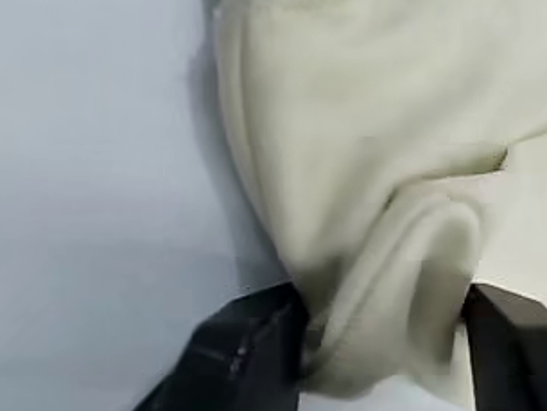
1. What distance separates the surface at (329, 379) from the camera? Report lengths in millimeters.
86 mm or so.
2. What's the camera depth reading for the surface at (377, 31)? Report lengths in millimeters.
Maybe 103 mm.
3. Please tell me the depth of the surface at (42, 311) as seen from the camera. Report lengths in millimeters.
About 91 mm.
4. Judging from the image, how far is the surface at (377, 31) from the surface at (329, 379)? Report lengths in millimeters.
64 mm or so.
5. Need the closer of the surface at (347, 334) and the surface at (386, 38) to the camera.
It looks like the surface at (347, 334) is nearer.
6. What distance is there between the surface at (347, 334) and the surface at (4, 332)? Report lengths in millimeters.
Approximately 50 mm.
